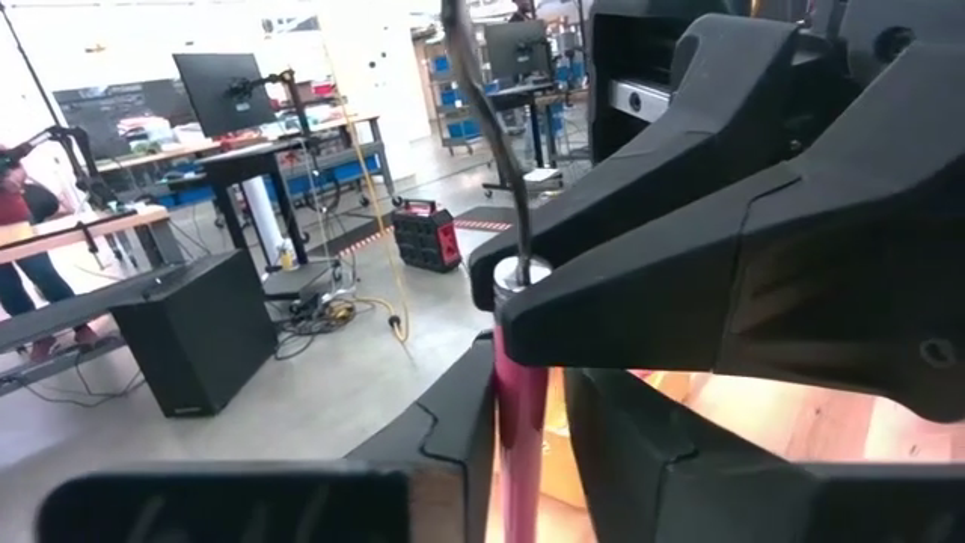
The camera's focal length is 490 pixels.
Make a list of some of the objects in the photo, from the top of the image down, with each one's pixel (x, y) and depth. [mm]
- black computer monitor: [514, 50], 4170 mm
- black computer monitor: [210, 80], 2588 mm
- black standing desk: [522, 95], 4321 mm
- black standing desk: [222, 172], 2808 mm
- blue storage bin: [192, 196], 3136 mm
- wooden workbench: [20, 240], 1957 mm
- yellow cable: [400, 326], 2613 mm
- black speaker box: [196, 334], 2052 mm

